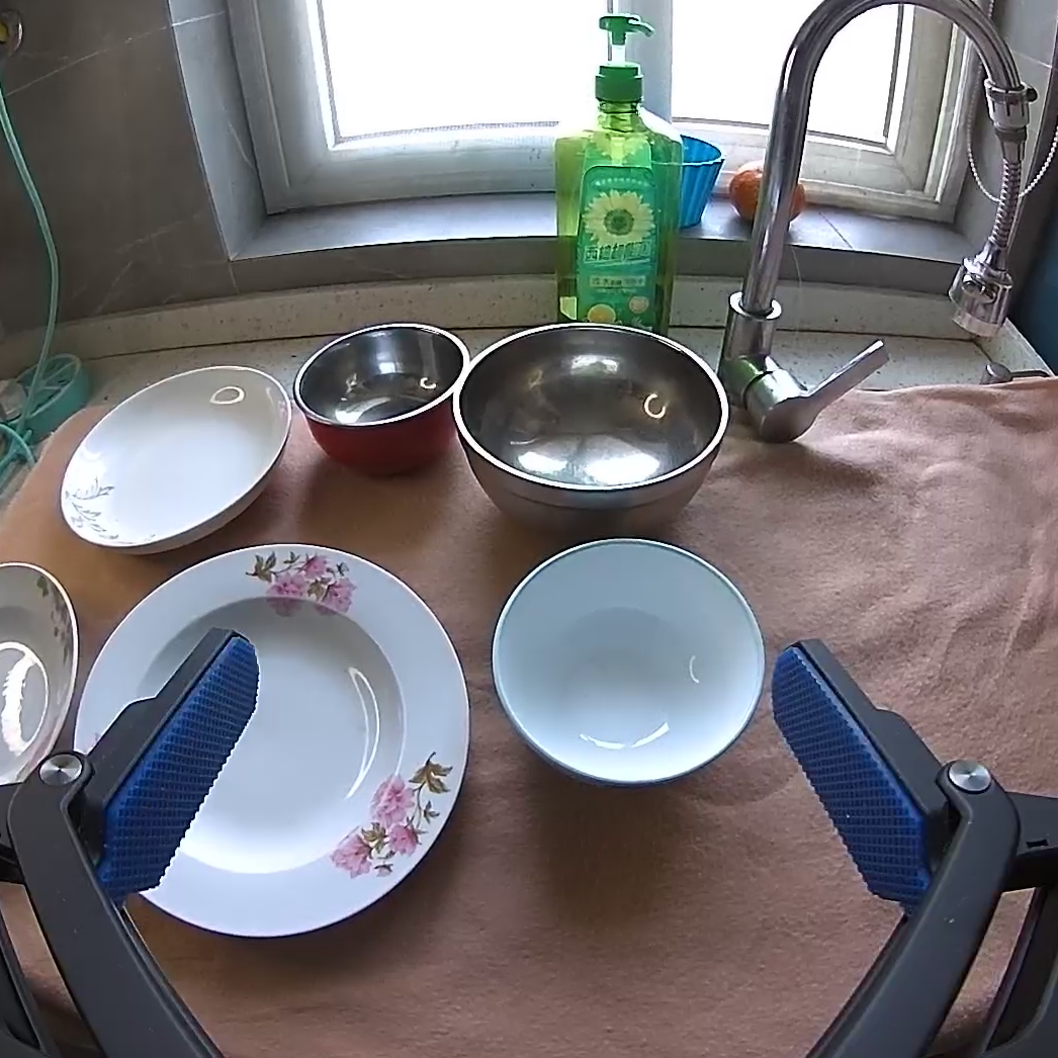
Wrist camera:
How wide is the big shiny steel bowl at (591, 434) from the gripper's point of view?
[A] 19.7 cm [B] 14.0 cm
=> [B] 14.0 cm
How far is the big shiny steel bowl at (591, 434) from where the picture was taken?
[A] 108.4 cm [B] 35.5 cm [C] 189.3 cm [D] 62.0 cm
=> [B] 35.5 cm
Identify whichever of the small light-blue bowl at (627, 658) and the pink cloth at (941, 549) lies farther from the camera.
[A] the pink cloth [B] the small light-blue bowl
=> [A] the pink cloth
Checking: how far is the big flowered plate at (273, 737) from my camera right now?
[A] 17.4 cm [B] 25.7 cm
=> [B] 25.7 cm
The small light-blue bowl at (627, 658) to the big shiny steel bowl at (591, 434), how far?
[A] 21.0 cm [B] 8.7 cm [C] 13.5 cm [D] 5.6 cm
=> [C] 13.5 cm
